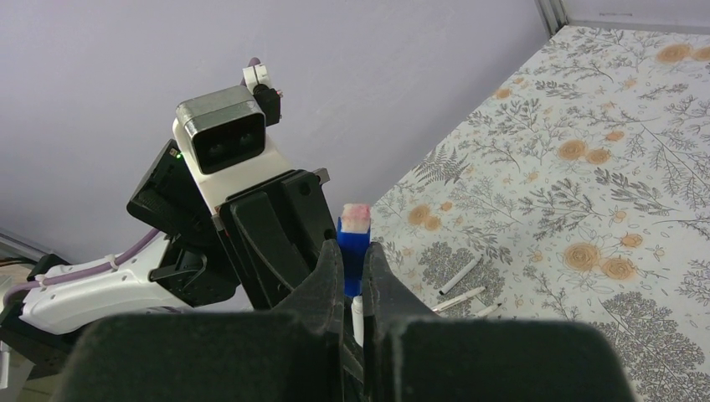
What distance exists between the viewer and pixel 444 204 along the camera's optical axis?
2.100 feet

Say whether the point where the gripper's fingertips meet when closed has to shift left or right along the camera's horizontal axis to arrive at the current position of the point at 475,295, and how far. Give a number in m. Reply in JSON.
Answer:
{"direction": "right", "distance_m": 0.164}

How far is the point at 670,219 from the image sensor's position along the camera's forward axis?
1.343 ft

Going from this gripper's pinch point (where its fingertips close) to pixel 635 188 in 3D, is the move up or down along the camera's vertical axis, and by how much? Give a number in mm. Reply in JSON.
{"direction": "up", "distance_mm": 38}

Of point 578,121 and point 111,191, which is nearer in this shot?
point 578,121

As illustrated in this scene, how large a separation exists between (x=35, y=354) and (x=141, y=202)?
0.285 m

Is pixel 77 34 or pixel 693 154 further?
pixel 77 34

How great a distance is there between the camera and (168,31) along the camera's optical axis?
0.545 meters

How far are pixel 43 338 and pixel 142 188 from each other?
0.261m

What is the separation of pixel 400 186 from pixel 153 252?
495 mm

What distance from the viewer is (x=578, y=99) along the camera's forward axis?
59.2 centimetres

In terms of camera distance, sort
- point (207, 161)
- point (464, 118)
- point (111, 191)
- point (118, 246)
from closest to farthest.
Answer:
point (207, 161)
point (111, 191)
point (118, 246)
point (464, 118)

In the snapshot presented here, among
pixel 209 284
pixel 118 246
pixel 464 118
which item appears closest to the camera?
pixel 209 284

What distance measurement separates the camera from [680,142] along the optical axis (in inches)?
17.76

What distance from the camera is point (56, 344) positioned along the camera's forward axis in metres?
0.395

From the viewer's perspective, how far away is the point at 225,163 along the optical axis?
0.217 meters

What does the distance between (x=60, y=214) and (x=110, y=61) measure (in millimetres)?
279

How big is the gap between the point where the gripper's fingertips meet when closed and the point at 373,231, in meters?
0.566

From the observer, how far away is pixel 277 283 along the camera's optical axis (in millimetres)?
219

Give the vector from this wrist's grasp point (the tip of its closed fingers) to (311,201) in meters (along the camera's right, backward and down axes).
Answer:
(-0.027, -0.072, -0.020)

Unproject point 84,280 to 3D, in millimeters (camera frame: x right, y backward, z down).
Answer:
(-280, -369, 77)

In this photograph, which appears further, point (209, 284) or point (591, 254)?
point (591, 254)

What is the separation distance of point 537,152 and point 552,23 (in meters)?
0.361

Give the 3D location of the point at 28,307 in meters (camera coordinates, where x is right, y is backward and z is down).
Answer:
(-0.338, -0.369, 0.105)

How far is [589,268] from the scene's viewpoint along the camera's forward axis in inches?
17.00

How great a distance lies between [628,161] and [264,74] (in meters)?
0.488

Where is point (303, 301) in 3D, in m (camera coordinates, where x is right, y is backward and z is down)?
(-0.013, -0.085, 0.022)
